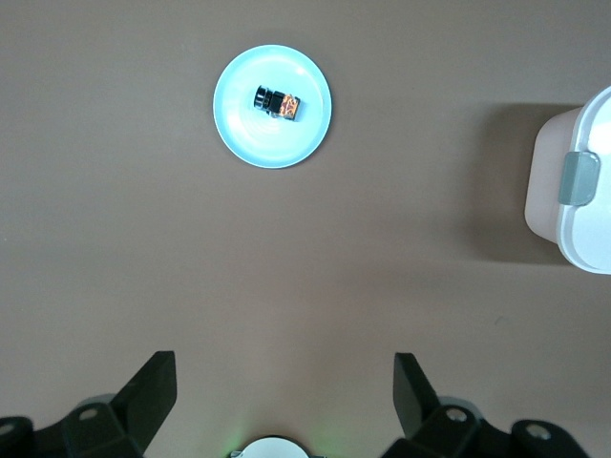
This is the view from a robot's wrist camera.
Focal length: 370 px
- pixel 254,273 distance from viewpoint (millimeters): 644
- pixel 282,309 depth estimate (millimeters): 655
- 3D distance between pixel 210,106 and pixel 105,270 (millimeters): 344
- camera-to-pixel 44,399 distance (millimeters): 708
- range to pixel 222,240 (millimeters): 636
